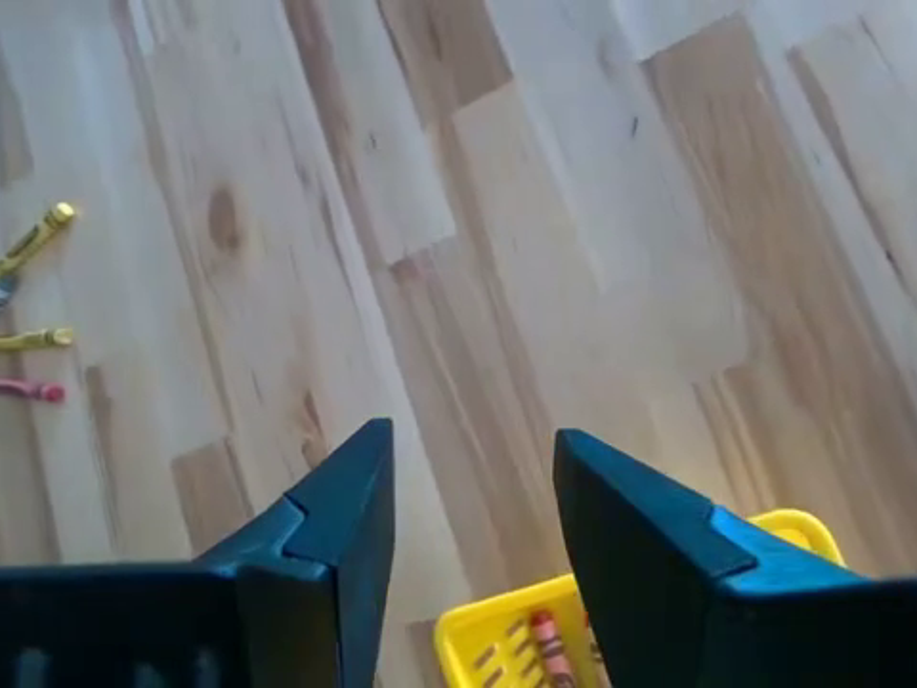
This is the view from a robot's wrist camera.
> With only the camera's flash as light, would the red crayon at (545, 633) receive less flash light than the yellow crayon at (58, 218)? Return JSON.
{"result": "no"}
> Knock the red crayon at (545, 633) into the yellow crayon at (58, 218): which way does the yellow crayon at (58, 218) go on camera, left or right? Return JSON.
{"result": "left"}
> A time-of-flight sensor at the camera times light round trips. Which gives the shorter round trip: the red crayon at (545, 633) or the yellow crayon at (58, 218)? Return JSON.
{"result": "the red crayon"}
